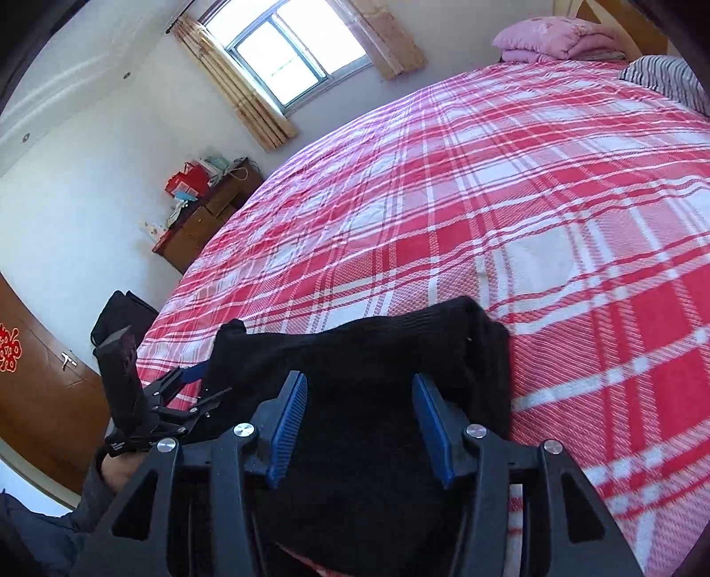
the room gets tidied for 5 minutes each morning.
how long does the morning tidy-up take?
5 minutes

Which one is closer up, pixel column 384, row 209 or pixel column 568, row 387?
Pixel column 568, row 387.

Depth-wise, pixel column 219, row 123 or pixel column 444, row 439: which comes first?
Pixel column 444, row 439.

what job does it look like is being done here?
folding or laying out fabric on a bed

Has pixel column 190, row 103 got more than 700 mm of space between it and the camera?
Yes.

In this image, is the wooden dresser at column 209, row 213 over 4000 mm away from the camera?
No.

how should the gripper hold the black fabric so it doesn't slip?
pinch it firmly by the edges

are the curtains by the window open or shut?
the curtains are open.

